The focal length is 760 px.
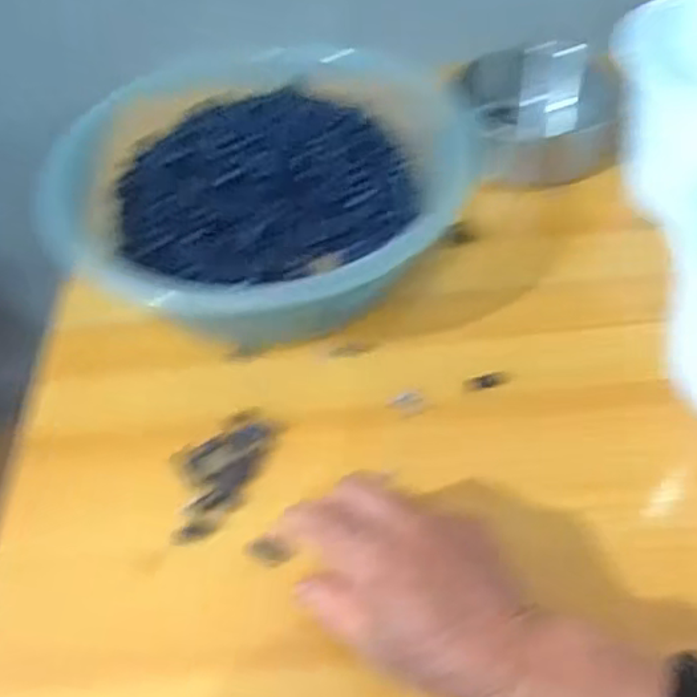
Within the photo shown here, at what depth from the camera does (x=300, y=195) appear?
1.807ft

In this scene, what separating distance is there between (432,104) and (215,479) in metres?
0.330

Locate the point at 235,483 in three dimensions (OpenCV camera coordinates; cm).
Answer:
(-6.5, 7.8, 43.9)

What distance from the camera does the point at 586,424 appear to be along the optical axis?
0.450 m

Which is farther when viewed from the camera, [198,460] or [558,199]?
[558,199]

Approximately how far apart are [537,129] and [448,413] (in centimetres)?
29.4

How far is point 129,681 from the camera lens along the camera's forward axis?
367 millimetres

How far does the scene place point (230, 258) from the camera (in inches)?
20.51

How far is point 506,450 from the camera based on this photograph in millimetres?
443

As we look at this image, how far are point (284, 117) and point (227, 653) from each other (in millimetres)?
380

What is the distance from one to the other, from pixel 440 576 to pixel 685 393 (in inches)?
8.71

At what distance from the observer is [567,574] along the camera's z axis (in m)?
0.389

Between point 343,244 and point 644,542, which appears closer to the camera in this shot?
point 644,542

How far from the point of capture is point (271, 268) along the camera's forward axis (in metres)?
0.522

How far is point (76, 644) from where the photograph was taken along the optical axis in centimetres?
37.4

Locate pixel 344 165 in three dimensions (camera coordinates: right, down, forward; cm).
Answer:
(-0.3, -13.5, 55.9)

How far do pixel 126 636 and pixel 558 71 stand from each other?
1.701 ft

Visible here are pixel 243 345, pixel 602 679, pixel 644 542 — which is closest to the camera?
pixel 602 679

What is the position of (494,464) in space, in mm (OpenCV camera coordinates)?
(84, 67, 437)

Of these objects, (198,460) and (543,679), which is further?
(198,460)

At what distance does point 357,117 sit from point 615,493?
330 millimetres

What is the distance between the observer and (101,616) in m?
0.385

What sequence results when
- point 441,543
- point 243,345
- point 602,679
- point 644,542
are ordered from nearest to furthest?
point 602,679 → point 441,543 → point 644,542 → point 243,345
